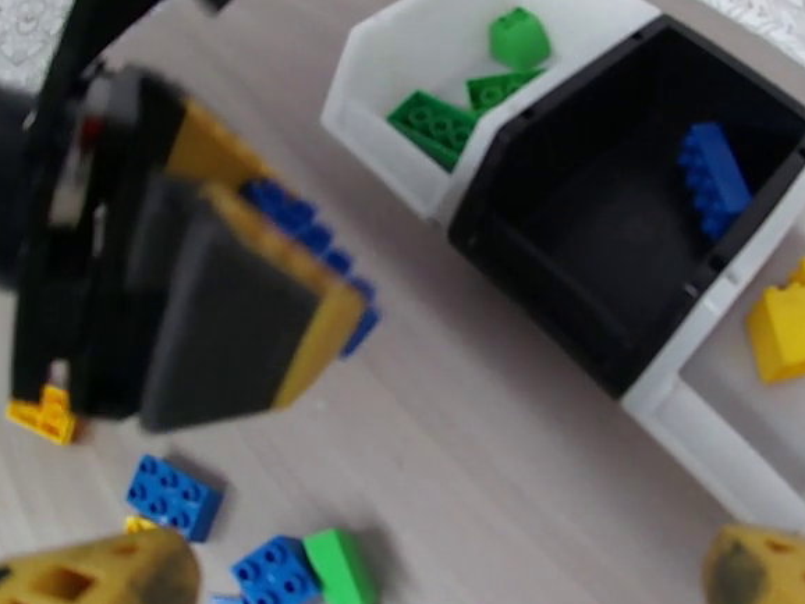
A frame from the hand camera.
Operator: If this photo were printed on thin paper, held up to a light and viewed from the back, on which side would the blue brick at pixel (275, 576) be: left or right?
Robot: right
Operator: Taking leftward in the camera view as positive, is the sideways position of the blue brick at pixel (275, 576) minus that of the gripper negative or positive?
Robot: positive
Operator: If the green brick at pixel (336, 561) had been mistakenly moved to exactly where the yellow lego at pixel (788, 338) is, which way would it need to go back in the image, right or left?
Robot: left
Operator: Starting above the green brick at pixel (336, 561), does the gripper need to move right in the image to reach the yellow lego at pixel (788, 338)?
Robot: yes
